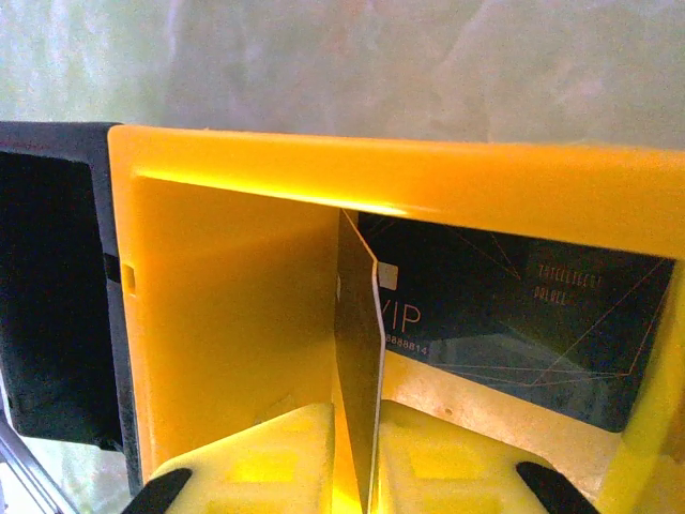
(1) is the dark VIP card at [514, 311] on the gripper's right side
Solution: yes
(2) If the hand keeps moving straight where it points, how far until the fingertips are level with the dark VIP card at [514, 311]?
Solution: In the gripper's forward direction, the gap from the tips to the dark VIP card at [514, 311] measures 32mm.
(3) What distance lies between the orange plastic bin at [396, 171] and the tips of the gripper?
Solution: The gap between the jaw tips and the orange plastic bin at [396, 171] is about 62mm.
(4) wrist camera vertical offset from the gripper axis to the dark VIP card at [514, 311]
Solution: The gripper's vertical error to the dark VIP card at [514, 311], expressed in its own frame, is 9mm up.
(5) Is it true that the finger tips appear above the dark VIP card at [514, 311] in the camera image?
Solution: No.
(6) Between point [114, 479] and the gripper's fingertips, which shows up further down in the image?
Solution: In the image, point [114, 479] appears further down.
